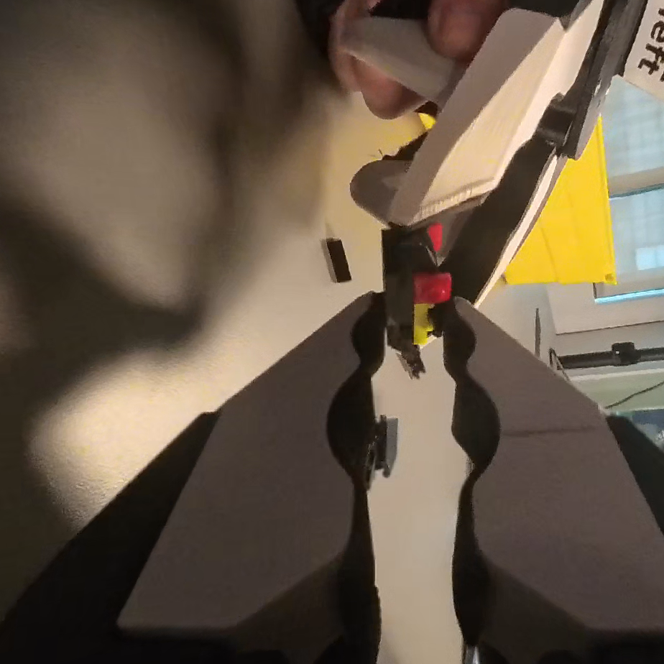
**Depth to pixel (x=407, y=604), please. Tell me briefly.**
The camera is separated from pixel (x=407, y=604) by 24.4 cm.

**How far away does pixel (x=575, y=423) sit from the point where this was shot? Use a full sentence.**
The distance between the camera and pixel (x=575, y=423) comes out to 8.7 cm.

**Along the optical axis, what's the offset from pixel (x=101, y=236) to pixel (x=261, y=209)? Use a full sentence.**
The depth offset of pixel (x=261, y=209) relative to pixel (x=101, y=236) is 5.5 cm.

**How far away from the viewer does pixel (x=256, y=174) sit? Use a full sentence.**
The distance between the camera and pixel (x=256, y=174) comes out to 18.4 cm.

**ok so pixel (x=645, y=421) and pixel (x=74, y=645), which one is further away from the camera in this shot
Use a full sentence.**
Of pixel (x=645, y=421) and pixel (x=74, y=645), the one with the larger depth is pixel (x=645, y=421).

